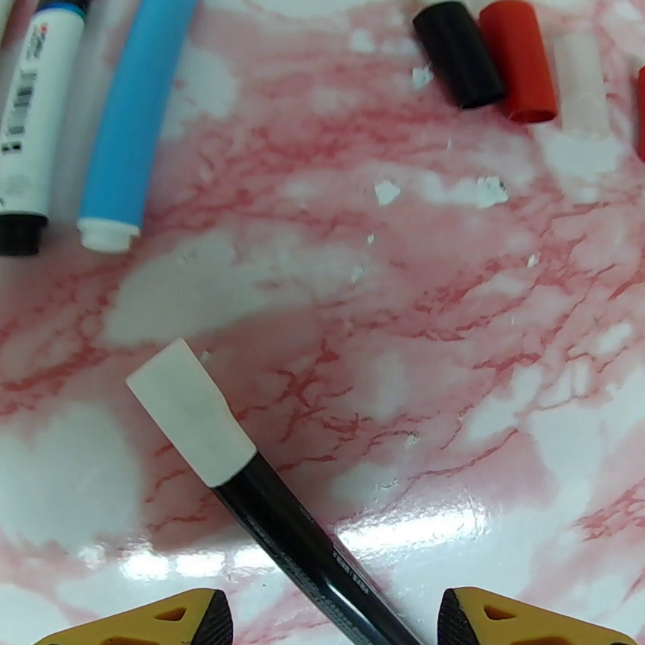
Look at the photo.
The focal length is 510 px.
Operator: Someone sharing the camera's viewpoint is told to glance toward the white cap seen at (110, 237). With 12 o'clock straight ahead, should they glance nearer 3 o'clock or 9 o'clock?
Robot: 9 o'clock
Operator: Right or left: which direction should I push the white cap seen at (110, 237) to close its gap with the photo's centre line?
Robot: right
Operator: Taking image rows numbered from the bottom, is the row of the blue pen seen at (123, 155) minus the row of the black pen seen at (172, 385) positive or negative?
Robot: positive
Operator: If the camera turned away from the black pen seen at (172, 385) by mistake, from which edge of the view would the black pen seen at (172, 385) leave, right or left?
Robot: left
